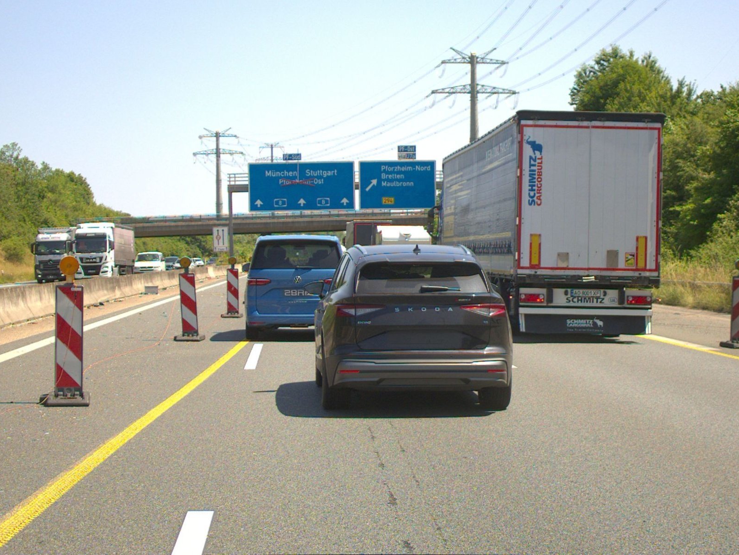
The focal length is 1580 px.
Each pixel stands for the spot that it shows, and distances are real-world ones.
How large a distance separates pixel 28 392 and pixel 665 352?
11535 millimetres

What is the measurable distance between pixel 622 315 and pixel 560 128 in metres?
3.34

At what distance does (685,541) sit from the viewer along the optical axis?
28.0 feet

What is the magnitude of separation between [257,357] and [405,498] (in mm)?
13726

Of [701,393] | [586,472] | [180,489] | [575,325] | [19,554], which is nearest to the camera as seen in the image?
[19,554]

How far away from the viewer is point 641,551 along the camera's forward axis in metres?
8.14

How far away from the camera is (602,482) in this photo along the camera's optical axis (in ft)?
34.9

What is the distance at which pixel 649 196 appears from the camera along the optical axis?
27002 mm

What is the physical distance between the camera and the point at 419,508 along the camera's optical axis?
9.51m

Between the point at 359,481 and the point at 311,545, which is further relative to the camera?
the point at 359,481

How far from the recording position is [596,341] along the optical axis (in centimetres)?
2804

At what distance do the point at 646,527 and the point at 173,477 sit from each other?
3.42 meters

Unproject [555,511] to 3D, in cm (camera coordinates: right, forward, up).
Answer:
(111, 950, -140)

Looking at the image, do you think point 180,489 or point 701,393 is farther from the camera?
point 701,393

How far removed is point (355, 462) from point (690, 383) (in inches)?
332

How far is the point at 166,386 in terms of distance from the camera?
59.7ft

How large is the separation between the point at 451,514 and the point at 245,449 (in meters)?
3.38

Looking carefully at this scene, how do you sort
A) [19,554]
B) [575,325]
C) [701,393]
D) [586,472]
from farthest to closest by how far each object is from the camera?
[575,325] > [701,393] > [586,472] > [19,554]

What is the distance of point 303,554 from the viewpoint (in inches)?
318

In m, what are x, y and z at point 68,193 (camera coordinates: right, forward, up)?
(-3.03, 15.94, 0.84)

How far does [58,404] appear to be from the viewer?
1585cm

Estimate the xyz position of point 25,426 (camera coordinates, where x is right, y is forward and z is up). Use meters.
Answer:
(-3.01, 13.84, -1.29)
